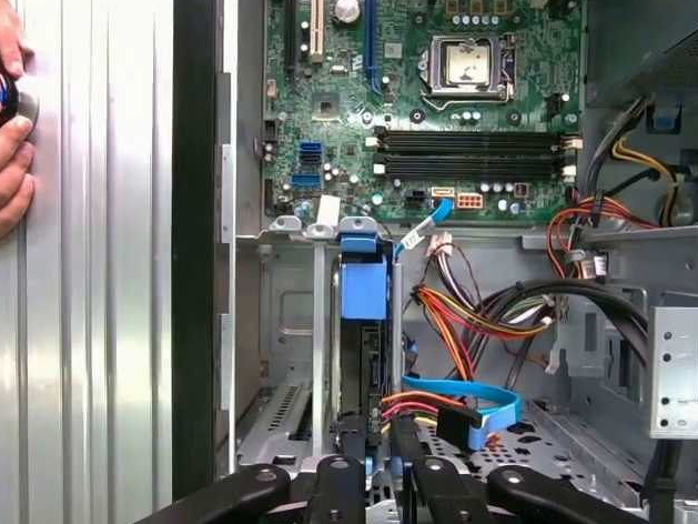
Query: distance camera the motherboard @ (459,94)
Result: It's about 13.4 inches away.
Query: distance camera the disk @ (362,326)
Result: It's about 8.3 inches away.
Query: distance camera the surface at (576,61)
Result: It's about 13.5 inches away.
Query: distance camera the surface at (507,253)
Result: It's about 14.0 inches away.
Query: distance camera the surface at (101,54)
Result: It's about 14.5 inches away.
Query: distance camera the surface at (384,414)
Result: It's about 8.1 inches away.
